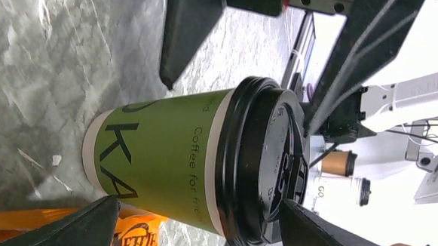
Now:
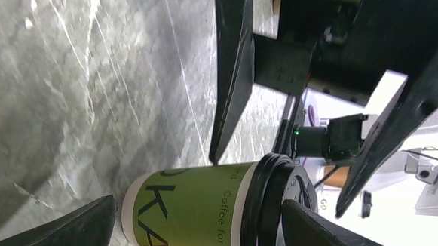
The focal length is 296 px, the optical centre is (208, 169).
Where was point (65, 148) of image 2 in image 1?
[10, 58]
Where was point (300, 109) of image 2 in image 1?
[299, 86]
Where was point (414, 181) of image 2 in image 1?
[414, 170]
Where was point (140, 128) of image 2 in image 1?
[112, 60]
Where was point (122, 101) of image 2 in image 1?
[89, 22]
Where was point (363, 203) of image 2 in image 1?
[362, 190]
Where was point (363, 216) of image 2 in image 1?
[361, 203]
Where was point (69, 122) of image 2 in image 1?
[17, 28]
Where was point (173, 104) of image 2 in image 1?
[153, 43]
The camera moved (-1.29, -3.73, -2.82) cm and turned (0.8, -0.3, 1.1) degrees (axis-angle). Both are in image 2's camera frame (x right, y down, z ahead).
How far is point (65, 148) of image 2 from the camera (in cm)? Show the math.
Same point in image 1: (10, 58)
Lens distortion: small
With the camera's turn undone = (10, 58) rotated by (-0.8, 0.3, -1.1) degrees = (11, 67)
Shift in y = 67 - 148 = -81 px
Pixels from centre = 67 - 169 = -102 px
Depth = (focal length · move down - pixels from centre · move ahead) / shift = (296 · (-3.73) - (-102) · (-2.82)) / (-81) = (-1104.08 - 287.64) / (-81) = -1391.72 / (-81) = 17.2 cm
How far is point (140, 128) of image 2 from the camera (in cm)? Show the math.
Same point in image 1: (112, 60)
Lens distortion: small
With the camera's turn undone = (112, 60) rotated by (-0.8, 0.3, -1.1) degrees = (112, 67)
Shift in y = 67 - 128 = -61 px
Pixels from centre = 67 - 169 = -102 px
Depth = (focal length · move down - pixels from centre · move ahead) / shift = (296 · (-3.73) - (-102) · (-2.82)) / (-61) = (-1104.08 - 287.64) / (-61) = -1391.72 / (-61) = 22.8 cm
